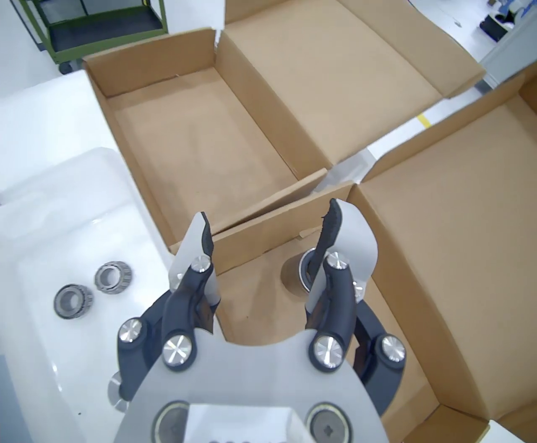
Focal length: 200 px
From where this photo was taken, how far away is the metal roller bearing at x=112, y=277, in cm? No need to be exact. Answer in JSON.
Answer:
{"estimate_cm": 23}
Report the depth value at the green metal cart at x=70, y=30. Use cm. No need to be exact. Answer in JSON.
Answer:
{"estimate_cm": 95}
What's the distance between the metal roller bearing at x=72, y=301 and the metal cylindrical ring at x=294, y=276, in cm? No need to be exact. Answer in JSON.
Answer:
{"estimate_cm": 26}
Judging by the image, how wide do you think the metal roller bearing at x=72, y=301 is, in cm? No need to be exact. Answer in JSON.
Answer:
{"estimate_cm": 4}
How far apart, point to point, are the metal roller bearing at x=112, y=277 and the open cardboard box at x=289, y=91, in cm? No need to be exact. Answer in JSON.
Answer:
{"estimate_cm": 33}
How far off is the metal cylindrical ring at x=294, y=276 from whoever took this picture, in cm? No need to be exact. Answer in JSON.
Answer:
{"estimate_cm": 24}
